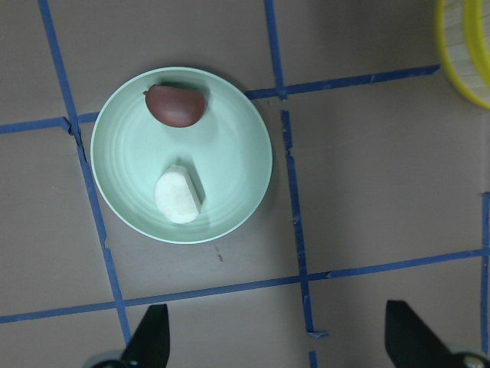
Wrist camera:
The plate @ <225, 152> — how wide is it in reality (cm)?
19.7
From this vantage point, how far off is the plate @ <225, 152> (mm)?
415
